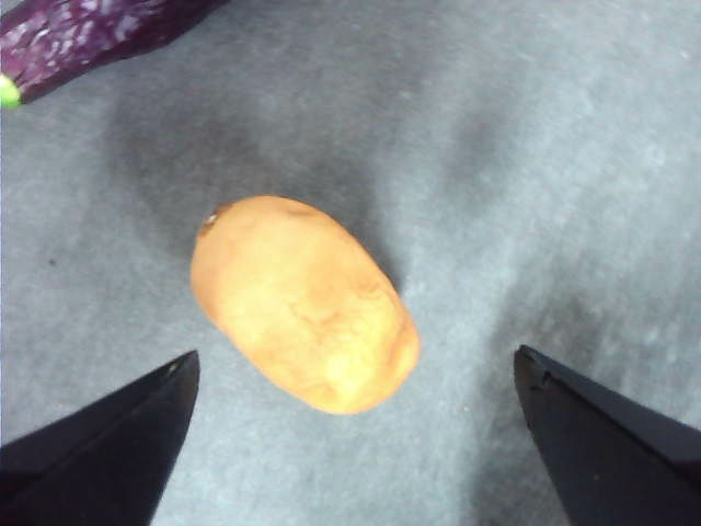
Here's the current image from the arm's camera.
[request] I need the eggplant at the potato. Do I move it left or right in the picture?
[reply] right
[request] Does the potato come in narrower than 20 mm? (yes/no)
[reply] no
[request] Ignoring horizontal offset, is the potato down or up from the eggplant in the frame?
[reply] down
